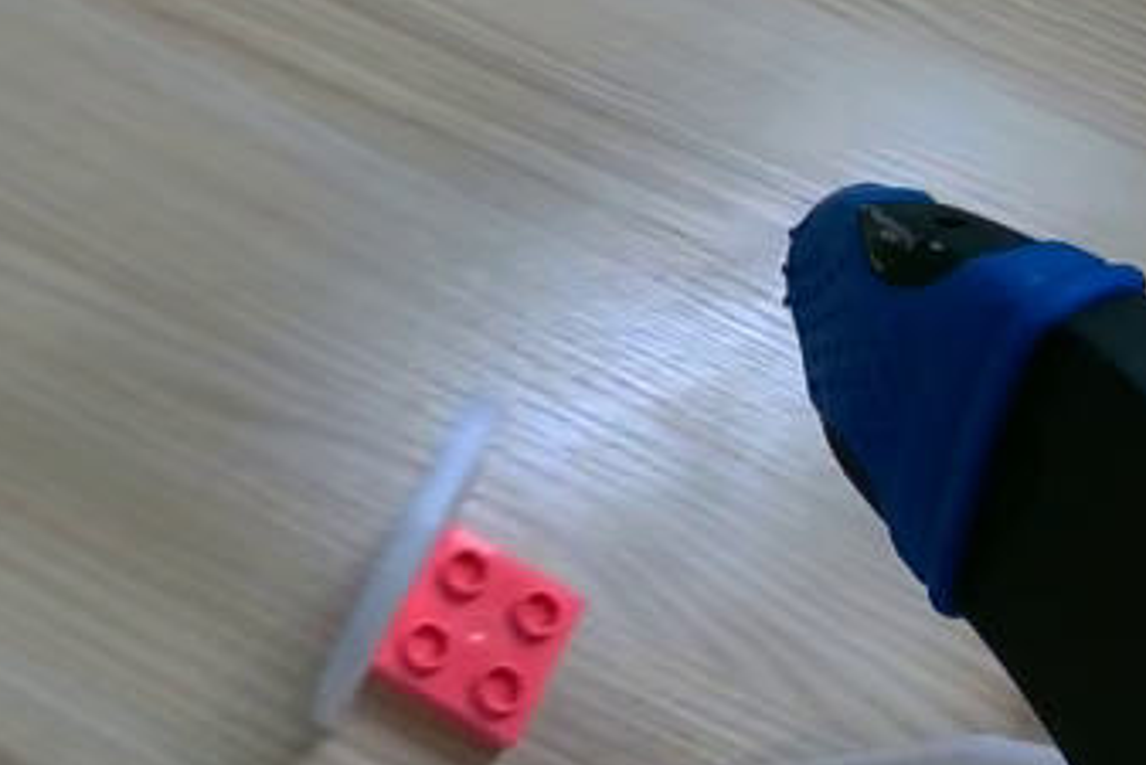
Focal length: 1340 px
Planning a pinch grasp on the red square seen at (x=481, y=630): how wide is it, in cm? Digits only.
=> 3.1
